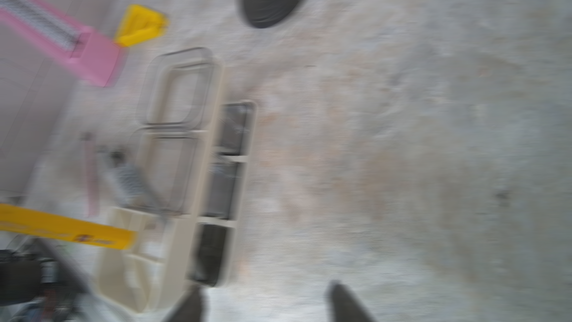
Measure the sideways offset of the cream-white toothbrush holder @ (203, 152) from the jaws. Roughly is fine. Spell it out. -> left by six centimetres
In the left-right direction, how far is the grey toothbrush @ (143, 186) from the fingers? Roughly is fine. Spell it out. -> left by ten centimetres
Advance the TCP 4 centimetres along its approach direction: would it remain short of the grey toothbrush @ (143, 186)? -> yes
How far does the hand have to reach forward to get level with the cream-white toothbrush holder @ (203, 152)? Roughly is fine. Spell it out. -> twelve centimetres
